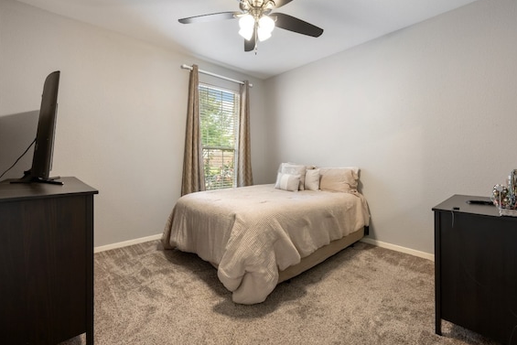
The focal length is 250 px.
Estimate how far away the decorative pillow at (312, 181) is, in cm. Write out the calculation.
Edges: (312, 169), (312, 190)
Physical size ≈ 28.8 cm
Size in pixels = 190 - 169 = 21 px
Distance from the camera = focal length × physical size / size in pixels = 250 × 28.8 / 21 = 342.9 cm
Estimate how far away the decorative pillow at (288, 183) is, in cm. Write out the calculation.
Edges: (275, 182), (300, 182)
Physical size ≈ 31.1 cm
Size in pixels = 300 - 275 = 25 px
Distance from the camera = focal length × physical size / size in pixels = 250 × 31.1 / 25 = 311.0 cm
